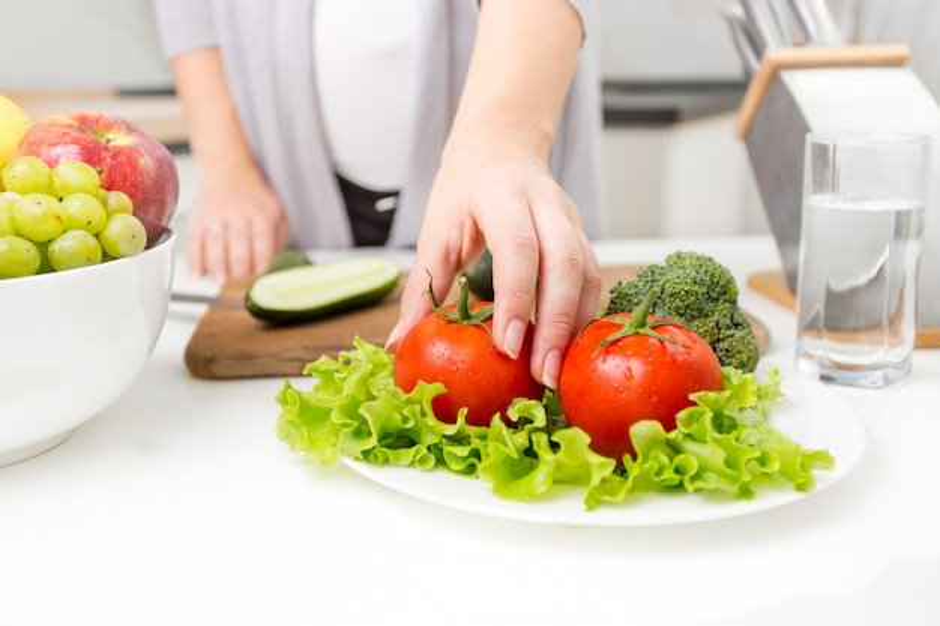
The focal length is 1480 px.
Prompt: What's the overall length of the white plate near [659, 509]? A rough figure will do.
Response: It measures roughly 9in.

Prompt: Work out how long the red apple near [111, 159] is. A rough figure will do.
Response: Somewhere around 3in.

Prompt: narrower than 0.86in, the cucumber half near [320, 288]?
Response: No.

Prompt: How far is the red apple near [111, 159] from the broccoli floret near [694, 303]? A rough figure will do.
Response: About 12in, straight-line.

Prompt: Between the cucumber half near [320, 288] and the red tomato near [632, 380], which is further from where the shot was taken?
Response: The cucumber half is farther.

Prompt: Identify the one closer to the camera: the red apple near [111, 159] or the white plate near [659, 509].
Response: The white plate sits closer.

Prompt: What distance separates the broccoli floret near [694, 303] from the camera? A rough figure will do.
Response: Estimated at 31in.

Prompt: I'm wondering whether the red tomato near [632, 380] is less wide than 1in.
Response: No.

